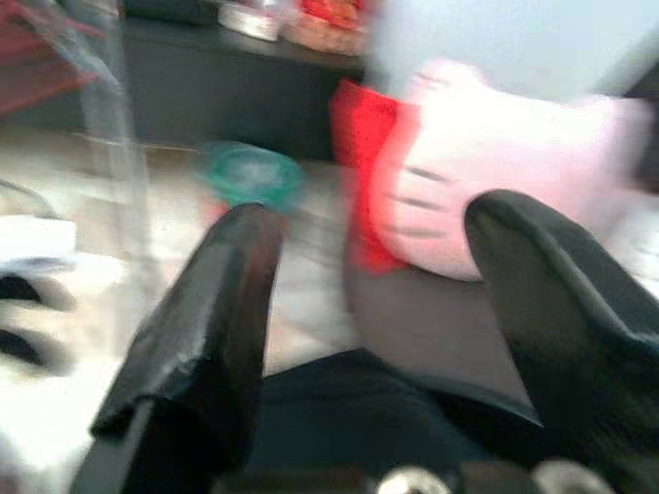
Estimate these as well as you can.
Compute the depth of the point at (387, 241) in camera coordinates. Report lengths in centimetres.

68.5 cm

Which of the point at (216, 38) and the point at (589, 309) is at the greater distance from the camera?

the point at (216, 38)

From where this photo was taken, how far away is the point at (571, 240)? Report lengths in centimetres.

7.2 cm

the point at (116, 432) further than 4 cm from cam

yes

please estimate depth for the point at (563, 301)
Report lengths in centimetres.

6.5 cm

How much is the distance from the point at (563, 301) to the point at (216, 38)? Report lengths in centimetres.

103.1 cm

